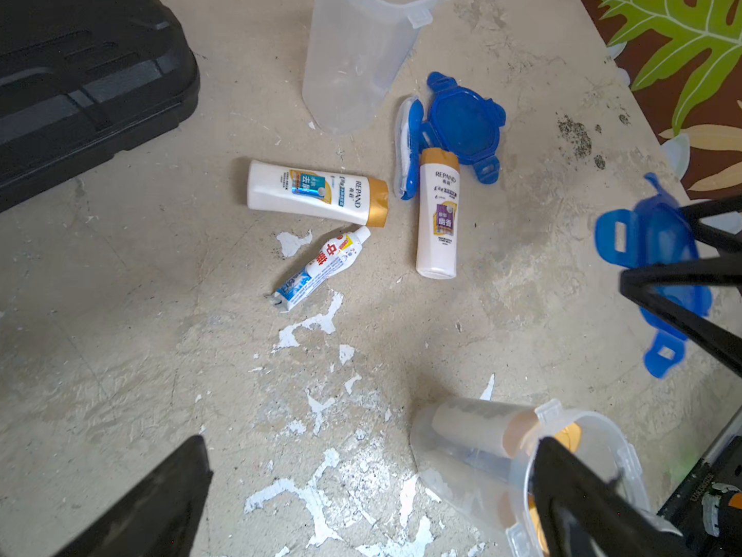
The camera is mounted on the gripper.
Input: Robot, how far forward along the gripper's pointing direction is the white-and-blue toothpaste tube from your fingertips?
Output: approximately 20.1 cm
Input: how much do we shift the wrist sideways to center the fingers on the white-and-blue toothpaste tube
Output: left by 2.5 cm
